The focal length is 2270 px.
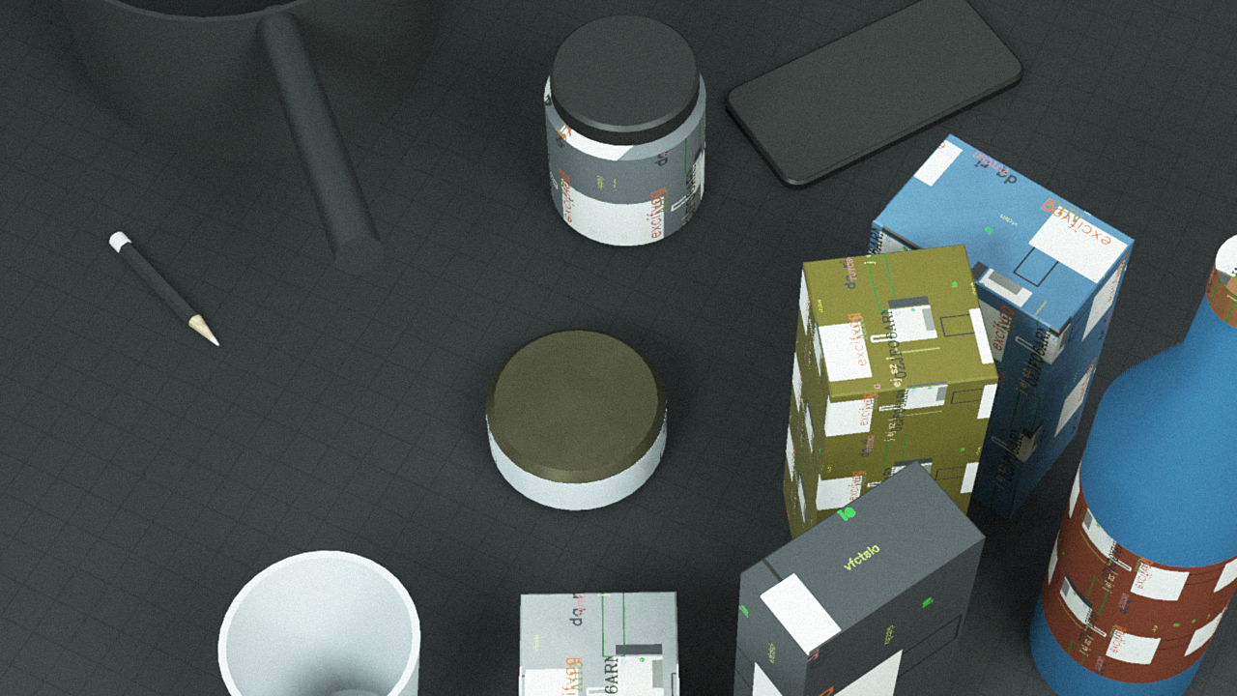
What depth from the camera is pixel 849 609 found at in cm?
83.5

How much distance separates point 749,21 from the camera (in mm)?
1232

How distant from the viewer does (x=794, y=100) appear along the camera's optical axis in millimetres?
1192

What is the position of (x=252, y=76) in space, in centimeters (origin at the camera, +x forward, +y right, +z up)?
(112.6, -18.2, 13.5)

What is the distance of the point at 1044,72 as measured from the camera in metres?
1.210

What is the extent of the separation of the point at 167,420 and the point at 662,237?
0.262 m

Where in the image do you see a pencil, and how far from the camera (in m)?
[160,284], 1.136 m

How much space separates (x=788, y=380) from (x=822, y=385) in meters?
0.210

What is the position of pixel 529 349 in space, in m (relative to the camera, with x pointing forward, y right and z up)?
(1.080, -0.043, -0.001)

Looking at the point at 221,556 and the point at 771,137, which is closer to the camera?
the point at 221,556

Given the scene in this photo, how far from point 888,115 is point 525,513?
0.968 ft

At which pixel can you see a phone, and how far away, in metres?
[872, 90], 1.194 metres

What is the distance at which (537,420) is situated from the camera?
1.059 meters

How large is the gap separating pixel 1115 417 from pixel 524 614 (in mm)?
263

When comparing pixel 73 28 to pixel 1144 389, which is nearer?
pixel 1144 389

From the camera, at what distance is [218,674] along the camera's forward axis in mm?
1031

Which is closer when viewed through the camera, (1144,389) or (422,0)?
(1144,389)

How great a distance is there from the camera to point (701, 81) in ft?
3.640

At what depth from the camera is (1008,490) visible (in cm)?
104.5
